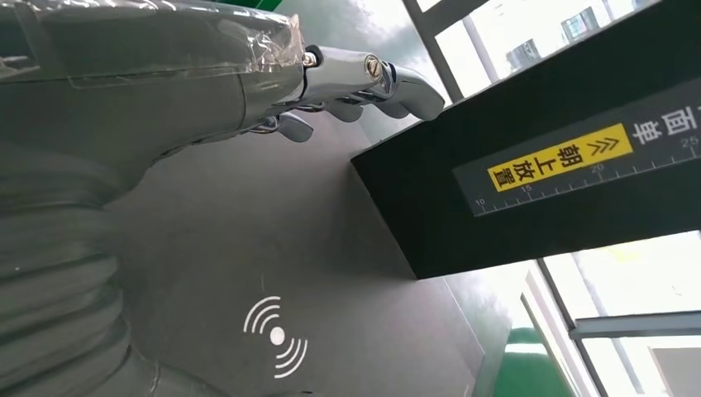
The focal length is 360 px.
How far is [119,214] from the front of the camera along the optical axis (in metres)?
0.19
